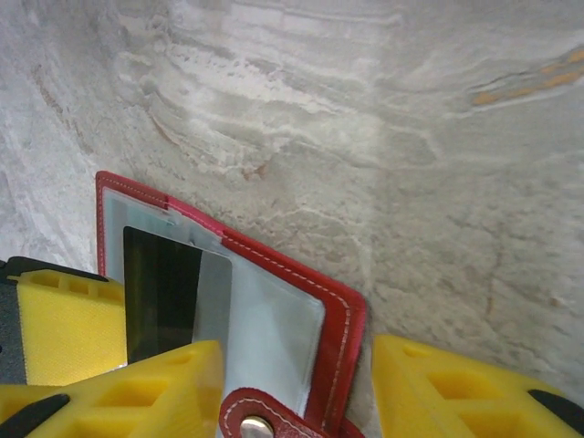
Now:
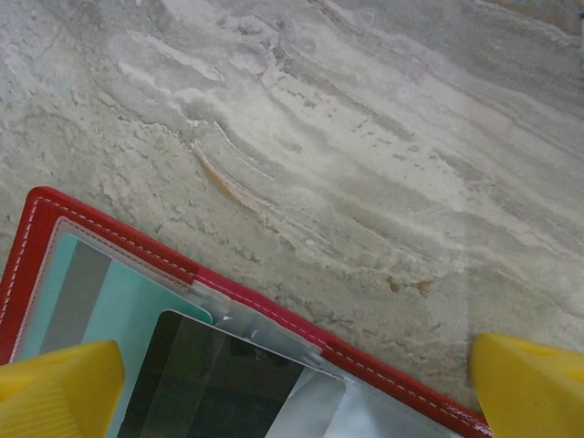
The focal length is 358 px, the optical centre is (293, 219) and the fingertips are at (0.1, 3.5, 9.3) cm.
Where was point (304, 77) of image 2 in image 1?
[181, 41]
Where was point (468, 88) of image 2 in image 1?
[254, 0]
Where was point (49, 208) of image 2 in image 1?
[103, 182]
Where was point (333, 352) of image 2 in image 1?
[227, 239]
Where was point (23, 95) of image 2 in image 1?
[95, 111]
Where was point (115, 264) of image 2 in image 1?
[129, 207]
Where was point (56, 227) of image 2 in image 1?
[103, 194]
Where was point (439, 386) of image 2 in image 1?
[286, 254]
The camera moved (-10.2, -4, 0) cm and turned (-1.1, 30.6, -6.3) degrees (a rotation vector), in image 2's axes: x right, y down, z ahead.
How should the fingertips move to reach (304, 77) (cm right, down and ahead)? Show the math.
Match in image 1: (181, 41)
Lens distortion: small
Without the rotation = (181, 41) rotated by (1.1, -30.6, 6.3) degrees = (-72, -71)
Disparity in x = -72 - 304 = -376 px
Pixels from centre = -72 - 293 = -365 px
Depth = (focal length * move right - pixels from centre * move ahead) / disparity = (358 * (-10.2) - (-365) * 0) / (-376) = (-3651.6 - 0) / (-376) = -3651.6 / (-376) = 9.7 cm
Right of the camera = (x - centre x) * depth / focal length = (304 - 293) * 9.7 / 358 = 0.3 cm
Down from the camera = (y - centre y) * depth / focal length = (77 - 219) * 9.7 / 358 = -3.8 cm
From the fingertips = (right, down, depth) - fingertips = (0.3, -3.8, 9.7) - (0.1, 3.5, 9.3) = (0.2, -7.3, 0.4) cm
Would the fingertips close on that exact spot? no
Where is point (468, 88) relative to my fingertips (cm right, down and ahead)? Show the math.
Match in image 1: (254, 0)
Lens distortion: small
Without the rotation = (254, 0) rotated by (1.1, -30.6, 6.3) degrees = (58, -75)
Disparity in x = 58 - 468 = -410 px
Pixels from centre = 58 - 293 = -235 px
Depth = (focal length * move right - pixels from centre * move ahead) / disparity = (358 * (-10.2) - (-235) * 0) / (-410) = (-3651.6 - 0) / (-410) = -3651.6 / (-410) = 8.9 cm
Right of the camera = (x - centre x) * depth / focal length = (468 - 293) * 8.9 / 358 = 4.4 cm
Down from the camera = (y - centre y) * depth / focal length = (88 - 219) * 8.9 / 358 = -3.3 cm
From the fingertips = (right, down, depth) - fingertips = (4.4, -3.3, 8.9) - (0.1, 3.5, 9.3) = (4.3, -6.8, -0.4) cm
Would the fingertips close on that exact spot? no
